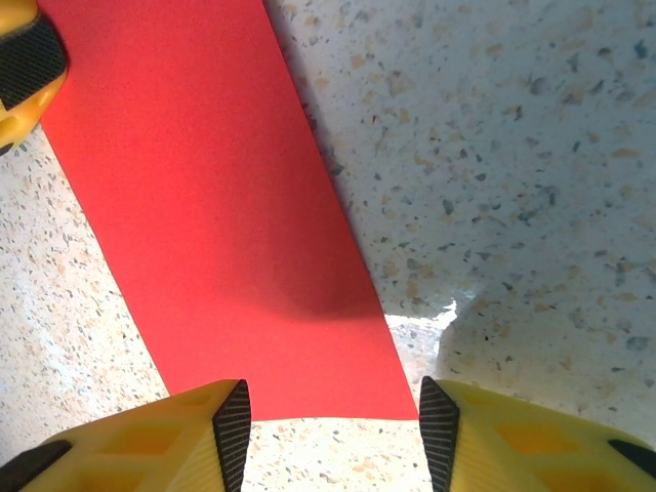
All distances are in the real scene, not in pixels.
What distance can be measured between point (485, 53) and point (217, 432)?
0.272 ft

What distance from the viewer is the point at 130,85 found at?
113 mm

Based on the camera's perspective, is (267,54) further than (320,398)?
No

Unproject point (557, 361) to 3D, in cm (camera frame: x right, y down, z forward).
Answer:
(4.9, 2.4, 8.5)

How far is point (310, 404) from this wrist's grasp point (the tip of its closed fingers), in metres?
0.035

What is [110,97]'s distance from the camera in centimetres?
11.8

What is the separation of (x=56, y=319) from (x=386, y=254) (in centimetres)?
16.7

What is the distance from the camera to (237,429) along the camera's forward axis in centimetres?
8.3

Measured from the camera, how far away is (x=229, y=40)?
94 millimetres

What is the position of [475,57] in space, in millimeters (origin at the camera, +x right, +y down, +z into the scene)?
(27, -35, 73)

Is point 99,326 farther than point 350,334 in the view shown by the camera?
Yes

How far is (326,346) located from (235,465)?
1.59 inches

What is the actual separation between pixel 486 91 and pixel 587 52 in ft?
0.053

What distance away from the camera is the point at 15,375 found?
0.230 metres

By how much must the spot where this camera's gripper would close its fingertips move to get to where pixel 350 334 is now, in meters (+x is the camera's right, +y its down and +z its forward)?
(0.004, -0.012, 0.015)

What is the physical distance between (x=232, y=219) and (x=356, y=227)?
3.8cm

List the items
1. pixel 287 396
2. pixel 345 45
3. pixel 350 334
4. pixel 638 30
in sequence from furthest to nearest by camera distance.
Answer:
pixel 287 396 → pixel 350 334 → pixel 345 45 → pixel 638 30

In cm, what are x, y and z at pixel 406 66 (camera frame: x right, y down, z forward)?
(1.5, -3.6, 7.9)

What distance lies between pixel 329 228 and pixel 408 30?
1.81 inches

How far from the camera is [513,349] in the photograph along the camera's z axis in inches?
3.49

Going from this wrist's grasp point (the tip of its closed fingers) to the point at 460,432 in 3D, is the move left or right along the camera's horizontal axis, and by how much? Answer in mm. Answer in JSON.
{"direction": "right", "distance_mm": 21}

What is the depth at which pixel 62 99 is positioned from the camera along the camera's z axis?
0.128 meters

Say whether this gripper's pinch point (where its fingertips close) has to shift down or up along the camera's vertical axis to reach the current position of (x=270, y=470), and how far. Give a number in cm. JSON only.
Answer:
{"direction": "down", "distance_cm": 4.7}

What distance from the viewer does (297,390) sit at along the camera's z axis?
4.92 inches

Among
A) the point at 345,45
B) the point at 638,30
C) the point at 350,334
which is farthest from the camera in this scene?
the point at 350,334

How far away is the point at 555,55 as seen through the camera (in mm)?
67
